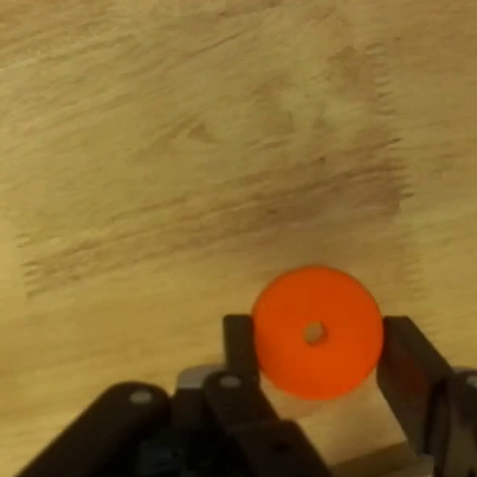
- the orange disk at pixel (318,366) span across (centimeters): 3
